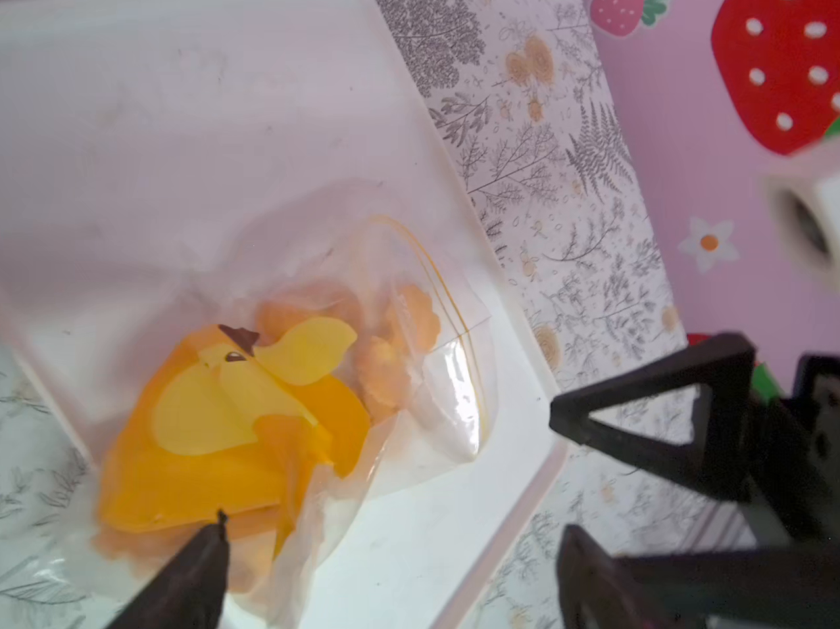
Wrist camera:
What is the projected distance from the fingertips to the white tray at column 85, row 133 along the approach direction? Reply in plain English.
Roughly 6.0 inches.
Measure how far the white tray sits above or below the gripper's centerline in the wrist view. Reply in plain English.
Go 2.3 inches up.
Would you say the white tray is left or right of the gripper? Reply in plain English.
My answer: left.
